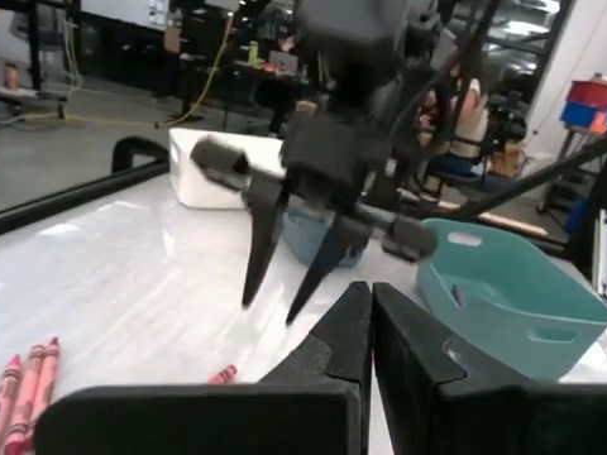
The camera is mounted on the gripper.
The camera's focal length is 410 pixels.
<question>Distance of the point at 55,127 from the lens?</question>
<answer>306.0 cm or so.</answer>
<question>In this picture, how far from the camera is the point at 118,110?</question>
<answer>It's about 362.6 cm away.</answer>
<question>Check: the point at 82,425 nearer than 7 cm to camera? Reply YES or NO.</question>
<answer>YES</answer>
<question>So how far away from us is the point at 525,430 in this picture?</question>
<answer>3.5 cm, roughly.</answer>
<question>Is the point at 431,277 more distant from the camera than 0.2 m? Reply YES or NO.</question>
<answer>YES</answer>
